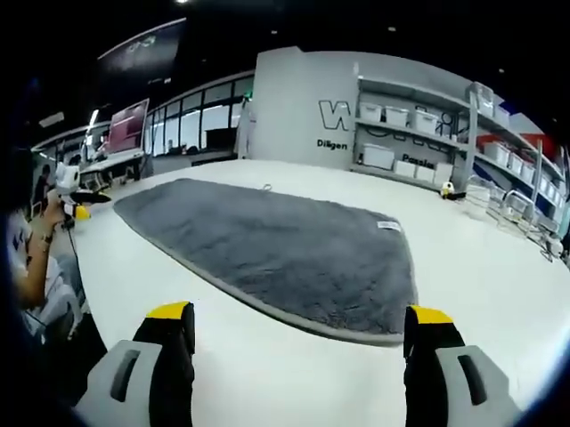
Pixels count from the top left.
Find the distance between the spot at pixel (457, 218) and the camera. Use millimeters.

~465 millimeters

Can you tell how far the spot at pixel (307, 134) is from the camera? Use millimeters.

~2655 millimeters

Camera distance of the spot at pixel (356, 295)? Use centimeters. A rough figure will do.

~17 centimeters

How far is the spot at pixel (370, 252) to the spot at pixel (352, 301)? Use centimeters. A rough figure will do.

~10 centimeters

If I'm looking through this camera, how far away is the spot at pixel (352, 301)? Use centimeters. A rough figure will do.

~16 centimeters

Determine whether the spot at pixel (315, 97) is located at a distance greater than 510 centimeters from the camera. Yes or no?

no

